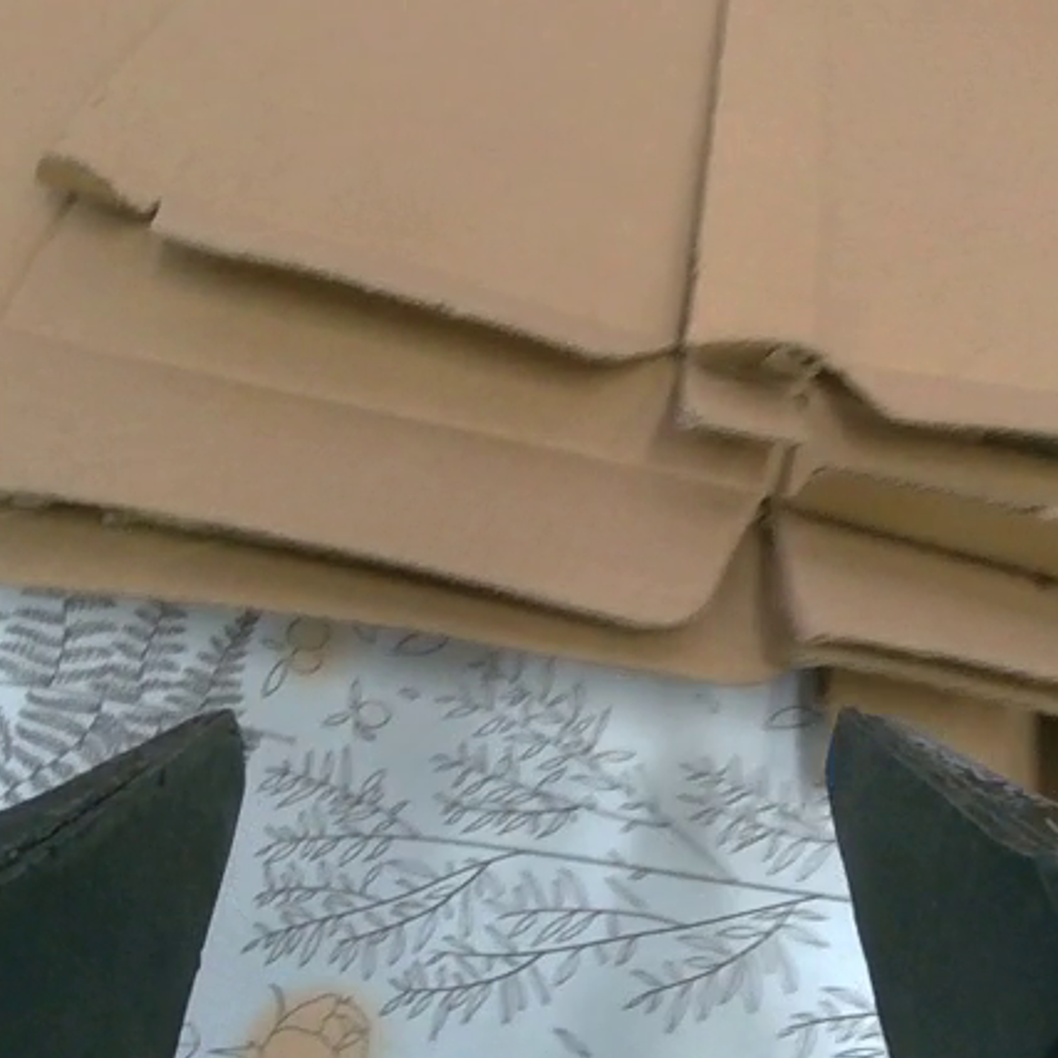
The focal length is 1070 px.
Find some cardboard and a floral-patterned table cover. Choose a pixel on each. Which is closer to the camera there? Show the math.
Cardboard: at (439, 149), depth ≈ 26.4 cm
Floral-patterned table cover: at (533, 992), depth ≈ 19.4 cm
Comparison: 19.4 < 26.4
Closer to the camera: floral-patterned table cover
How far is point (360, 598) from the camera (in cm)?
19.3
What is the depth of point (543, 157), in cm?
26.7
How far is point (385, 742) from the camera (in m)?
0.218
